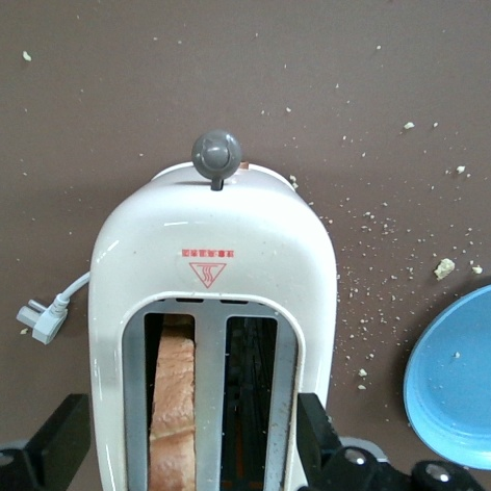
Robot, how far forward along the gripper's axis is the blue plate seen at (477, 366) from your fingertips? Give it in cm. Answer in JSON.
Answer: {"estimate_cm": 20.7}
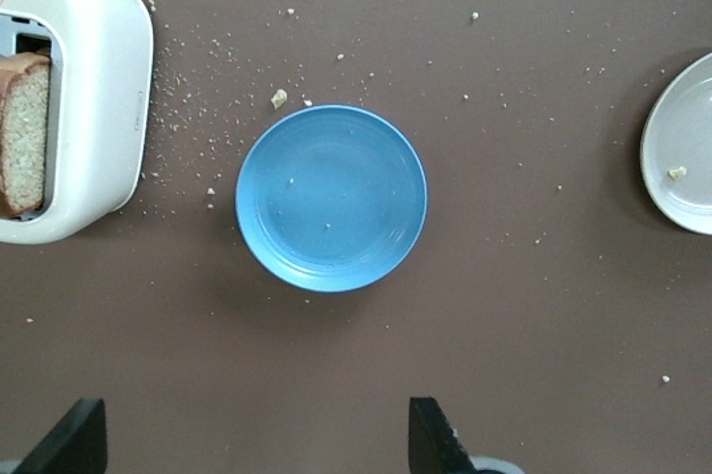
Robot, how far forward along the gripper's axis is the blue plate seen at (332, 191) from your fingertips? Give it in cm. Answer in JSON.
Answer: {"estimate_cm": 38.9}
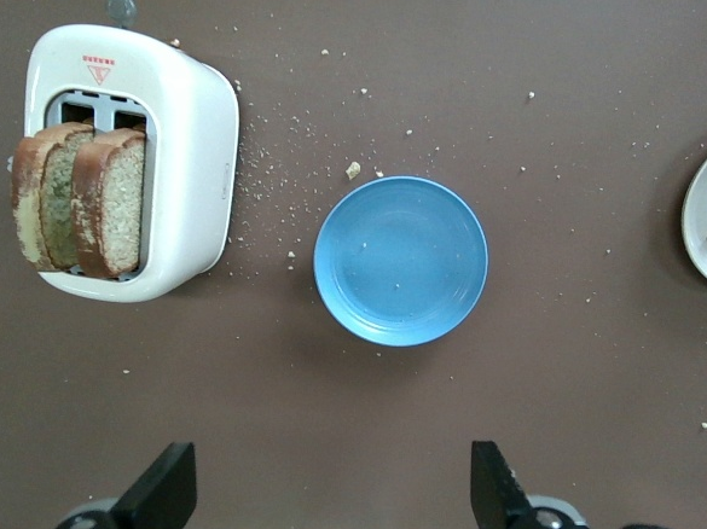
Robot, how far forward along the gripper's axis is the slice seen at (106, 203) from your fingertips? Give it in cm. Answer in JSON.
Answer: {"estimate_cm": 16.4}
